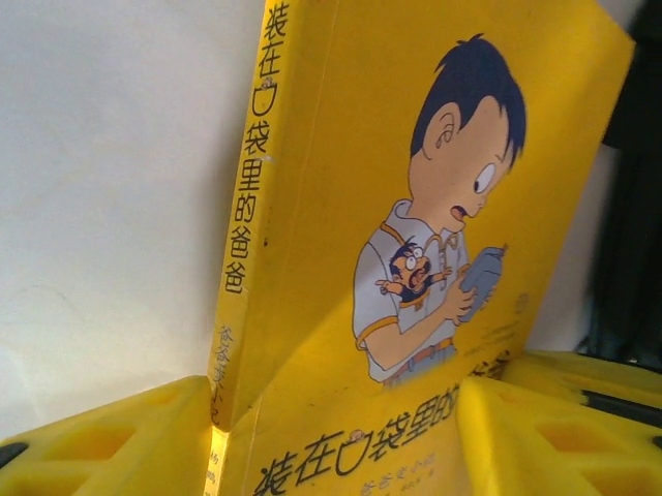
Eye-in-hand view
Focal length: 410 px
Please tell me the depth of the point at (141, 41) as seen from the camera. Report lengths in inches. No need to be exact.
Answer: 3 inches
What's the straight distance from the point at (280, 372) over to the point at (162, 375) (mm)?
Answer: 30 millimeters
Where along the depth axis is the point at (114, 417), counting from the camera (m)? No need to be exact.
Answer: 0.07 meters
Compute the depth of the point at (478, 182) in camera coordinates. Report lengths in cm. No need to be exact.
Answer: 12 centimeters
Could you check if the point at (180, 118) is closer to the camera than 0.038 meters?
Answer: no
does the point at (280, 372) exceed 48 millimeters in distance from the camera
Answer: yes
